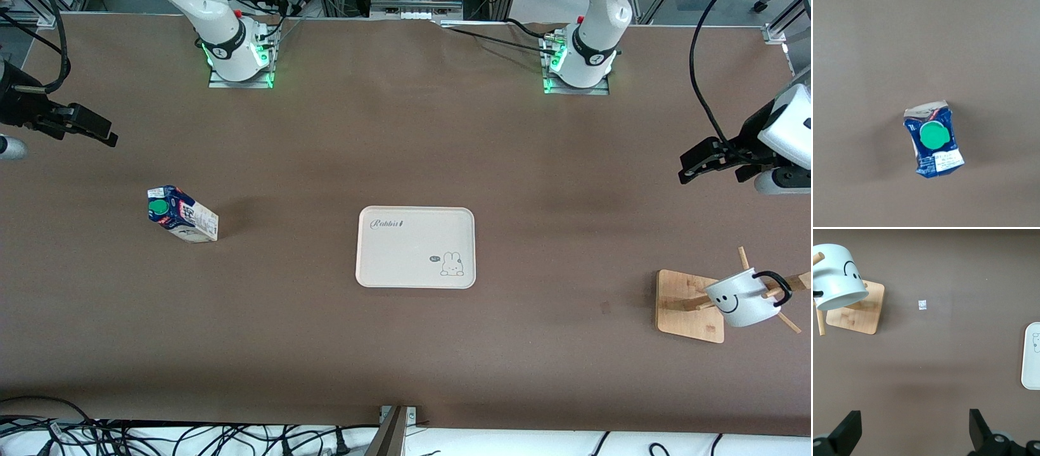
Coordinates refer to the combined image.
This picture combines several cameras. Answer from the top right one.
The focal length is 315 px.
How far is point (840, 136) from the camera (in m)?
0.582
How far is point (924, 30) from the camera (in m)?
0.534
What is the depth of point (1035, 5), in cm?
52.0
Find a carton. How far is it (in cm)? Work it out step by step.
Pixel: (933, 141)
Edges: (914, 144), (953, 134)
Size in the image = sqrt((953 - 914)**2 + (144 - 134)**2) = 40 px
Physical size ~ 4.9 cm
Distance from the camera = focal length * physical size / size in the image = 315 * 4.9 / 40 = 38.6 cm
